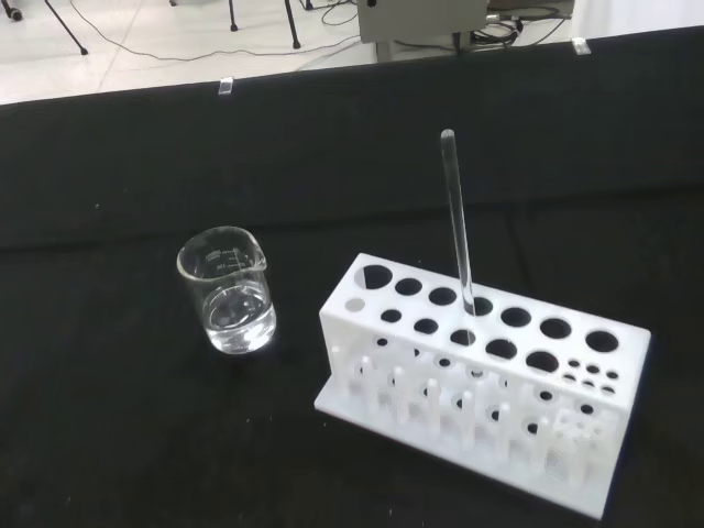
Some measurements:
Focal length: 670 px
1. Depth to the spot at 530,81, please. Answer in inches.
Depth: 35.0 inches.
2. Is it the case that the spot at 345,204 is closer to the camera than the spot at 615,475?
no
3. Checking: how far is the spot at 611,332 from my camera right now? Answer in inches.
Around 18.6 inches.
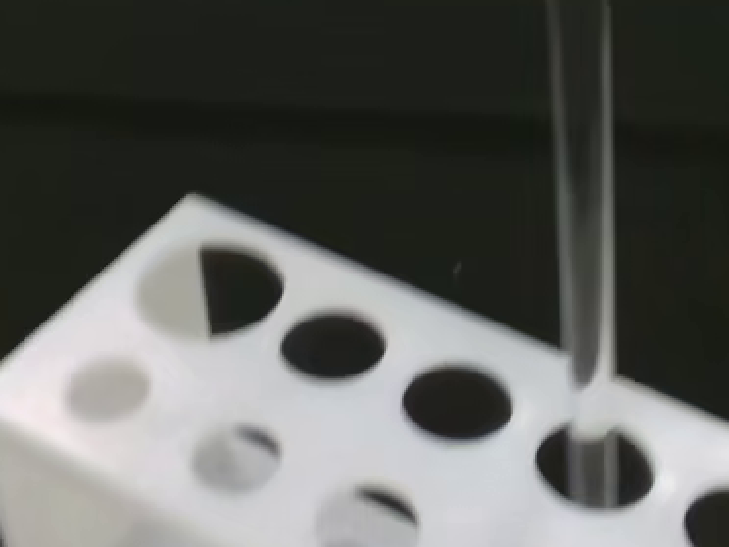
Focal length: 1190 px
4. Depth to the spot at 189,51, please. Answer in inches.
Depth: 18.6 inches.
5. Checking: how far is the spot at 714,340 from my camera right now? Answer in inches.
Around 14.2 inches.
